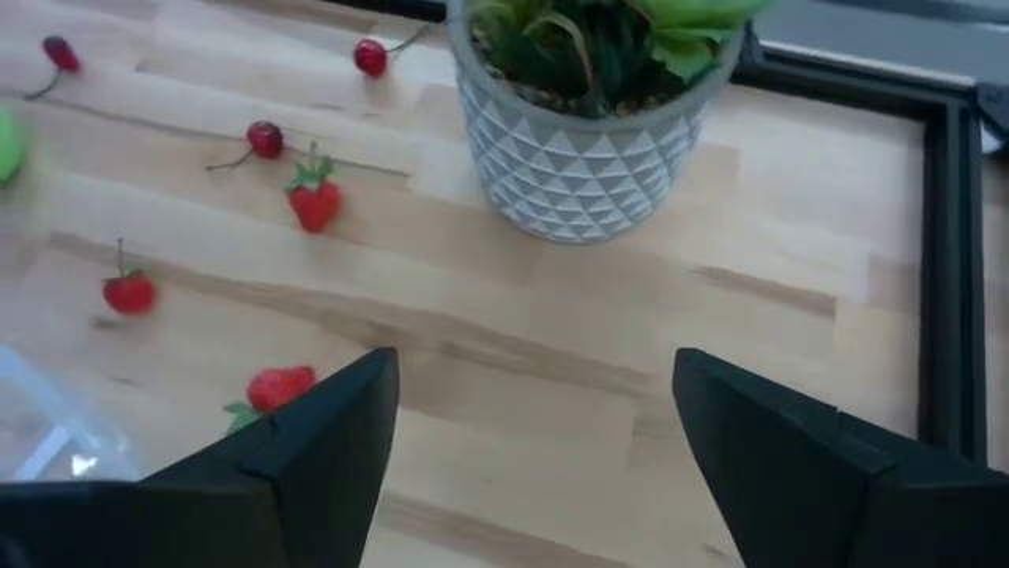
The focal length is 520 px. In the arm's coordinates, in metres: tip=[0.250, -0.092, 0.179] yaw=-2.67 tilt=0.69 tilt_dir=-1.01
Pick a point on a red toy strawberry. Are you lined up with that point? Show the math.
Red toy strawberry: pixel (312, 196)
Going straight down, the gripper lands at: (544, 423)
Error right in the image ≈ -0.138 m
Error up in the image ≈ 0.131 m
Image right, in the arm's axes = (cos(yaw), sin(yaw)) = (cos(-2.67), sin(-2.67)) = (-0.891, -0.454)
Image up, in the arm's axes = (-sin(yaw), cos(yaw)) = (0.454, -0.891)
Move = error right × image right + error up × image up = -0.138 × (-0.891, -0.454) + 0.131 × (0.454, -0.891) = (0.182, -0.054) m
Target = tip + move = (0.250, -0.092) + (0.182, -0.054) = (0.432, -0.146) m
Distance to move = √(0.182² + (-0.054)²) = 0.190 m
Lined up (within 0.02 m)? 0.190 ≥ 0.02, so no
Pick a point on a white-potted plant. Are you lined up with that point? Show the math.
White-potted plant: pixel (590, 76)
Going straight down, the gripper lands at: (544, 423)
Error right in the image ≈ 0.019 m
Error up in the image ≈ 0.119 m
Image right, in the arm's axes = (cos(yaw), sin(yaw)) = (cos(-2.67), sin(-2.67)) = (-0.891, -0.454)
Image up, in the arm's axes = (-sin(yaw), cos(yaw)) = (0.454, -0.891)
Move = error right × image right + error up × image up = 0.019 × (-0.891, -0.454) + 0.119 × (0.454, -0.891) = (0.037, -0.115) m
Target = tip + move = (0.250, -0.092) + (0.037, -0.115) = (0.287, -0.207) m
Distance to move = √(0.037² + (-0.115)²) = 0.121 m
Lined up (within 0.02 m)? 0.121 ≥ 0.02, so no
